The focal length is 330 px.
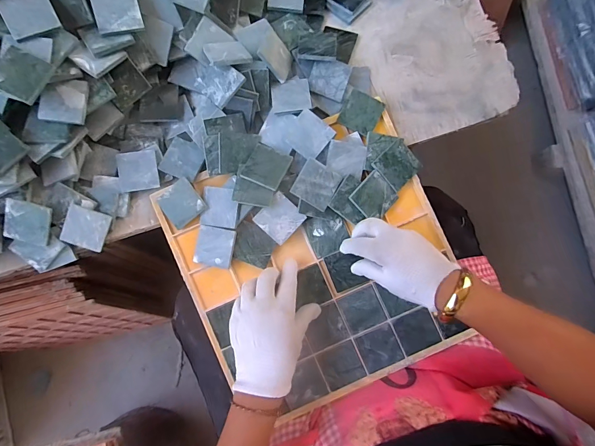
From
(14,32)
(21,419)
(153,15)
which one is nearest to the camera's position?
(14,32)

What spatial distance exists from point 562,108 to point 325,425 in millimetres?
1003

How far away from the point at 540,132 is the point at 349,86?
2.745ft

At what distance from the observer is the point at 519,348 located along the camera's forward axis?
34.2cm

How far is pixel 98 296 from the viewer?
63.2 centimetres

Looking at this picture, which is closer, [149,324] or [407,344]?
[407,344]

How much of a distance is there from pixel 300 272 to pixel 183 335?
0.656 feet

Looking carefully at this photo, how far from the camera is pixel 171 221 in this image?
43.5 centimetres

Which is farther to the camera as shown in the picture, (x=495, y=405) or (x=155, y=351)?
(x=155, y=351)

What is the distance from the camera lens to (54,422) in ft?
2.804

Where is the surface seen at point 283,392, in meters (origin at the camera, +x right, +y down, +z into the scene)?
(-0.014, 0.176, 0.342)

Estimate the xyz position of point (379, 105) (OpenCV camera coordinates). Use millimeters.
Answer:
(107, -152, 433)

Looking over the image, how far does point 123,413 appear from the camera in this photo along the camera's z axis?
0.866 meters

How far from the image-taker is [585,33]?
816mm

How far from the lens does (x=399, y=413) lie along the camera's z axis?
35.3cm

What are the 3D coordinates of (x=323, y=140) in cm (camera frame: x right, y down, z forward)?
(3.2, -10.2, 41.1)

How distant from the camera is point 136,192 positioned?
17.84 inches

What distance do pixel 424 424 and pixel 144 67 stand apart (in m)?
0.524

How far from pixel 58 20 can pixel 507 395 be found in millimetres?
646

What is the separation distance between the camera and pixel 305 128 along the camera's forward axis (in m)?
0.411

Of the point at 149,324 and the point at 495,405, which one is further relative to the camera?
the point at 149,324

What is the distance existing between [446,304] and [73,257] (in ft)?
1.526

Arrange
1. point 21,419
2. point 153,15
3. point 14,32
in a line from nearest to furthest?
point 14,32
point 153,15
point 21,419
